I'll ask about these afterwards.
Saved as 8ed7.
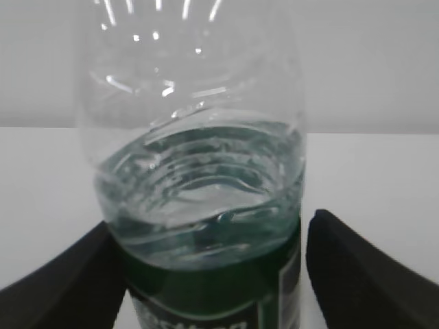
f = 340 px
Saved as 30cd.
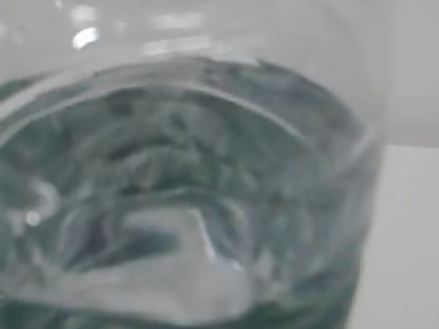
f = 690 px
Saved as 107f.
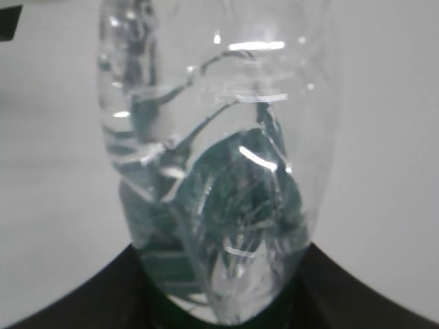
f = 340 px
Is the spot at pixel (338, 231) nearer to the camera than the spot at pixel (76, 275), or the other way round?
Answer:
spot at pixel (76, 275)
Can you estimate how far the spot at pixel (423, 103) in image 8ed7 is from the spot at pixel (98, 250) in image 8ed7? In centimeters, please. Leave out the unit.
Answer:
28.8
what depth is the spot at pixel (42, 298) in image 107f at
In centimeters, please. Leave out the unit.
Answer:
21.3
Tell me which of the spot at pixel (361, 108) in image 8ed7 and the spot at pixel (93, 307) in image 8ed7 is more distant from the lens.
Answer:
spot at pixel (361, 108) in image 8ed7
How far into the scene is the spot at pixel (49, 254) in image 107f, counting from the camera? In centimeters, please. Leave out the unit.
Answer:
22.3
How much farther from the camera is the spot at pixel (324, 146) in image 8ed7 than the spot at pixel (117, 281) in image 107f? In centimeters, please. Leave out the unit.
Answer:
19.8
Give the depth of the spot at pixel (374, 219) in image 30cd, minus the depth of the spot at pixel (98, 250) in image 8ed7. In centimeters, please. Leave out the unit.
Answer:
15.7
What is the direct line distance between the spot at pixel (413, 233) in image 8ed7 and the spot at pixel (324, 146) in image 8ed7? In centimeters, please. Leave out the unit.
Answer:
10.5
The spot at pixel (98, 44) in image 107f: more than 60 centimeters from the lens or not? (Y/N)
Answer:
N
